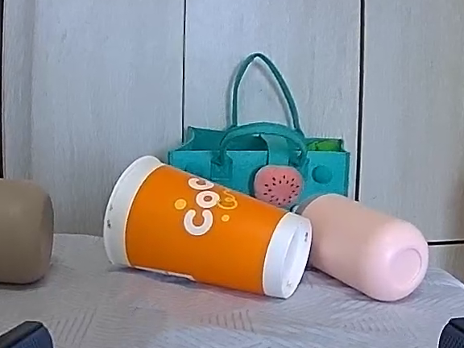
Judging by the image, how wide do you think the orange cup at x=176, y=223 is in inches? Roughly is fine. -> 3
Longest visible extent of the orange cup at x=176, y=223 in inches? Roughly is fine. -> 6
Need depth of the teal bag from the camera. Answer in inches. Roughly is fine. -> 37
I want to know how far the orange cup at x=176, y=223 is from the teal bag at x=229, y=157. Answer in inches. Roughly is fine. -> 21
